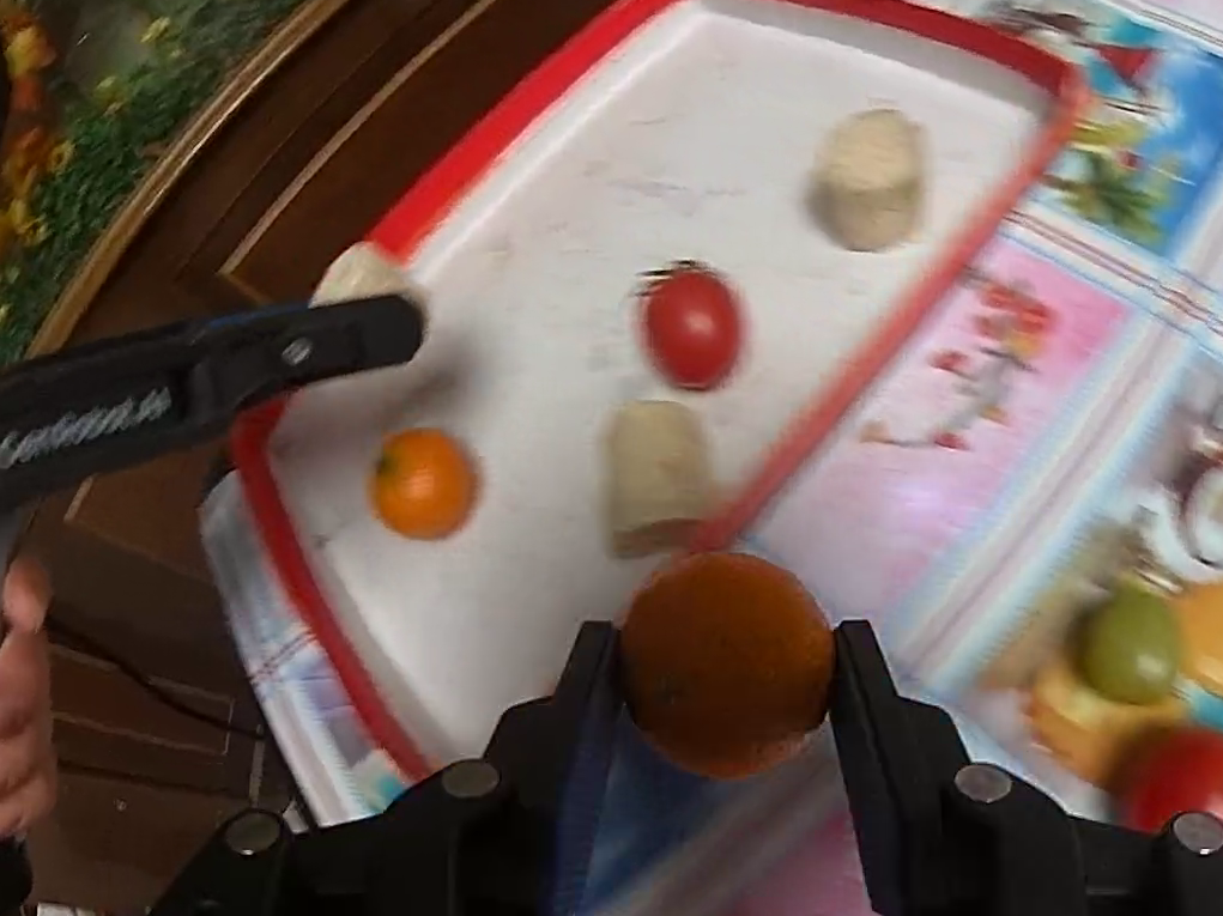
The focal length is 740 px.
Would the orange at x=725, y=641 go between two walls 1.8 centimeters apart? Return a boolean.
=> false
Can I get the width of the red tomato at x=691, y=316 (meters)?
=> 0.028 meters
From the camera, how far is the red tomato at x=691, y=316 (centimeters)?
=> Maybe 19.9 centimeters.
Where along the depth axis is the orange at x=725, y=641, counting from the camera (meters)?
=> It's roughly 0.109 meters from the lens.
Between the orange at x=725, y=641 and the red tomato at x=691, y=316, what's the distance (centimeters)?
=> ~11.2 centimeters
